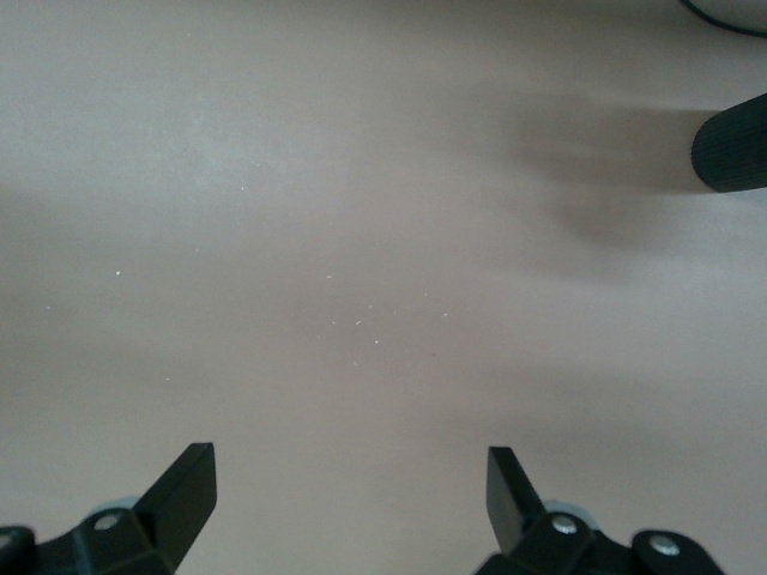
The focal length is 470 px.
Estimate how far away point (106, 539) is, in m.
0.100
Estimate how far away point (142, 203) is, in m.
0.570
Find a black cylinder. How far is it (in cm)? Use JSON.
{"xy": [731, 143], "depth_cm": 47.1}
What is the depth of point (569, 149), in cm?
55.1
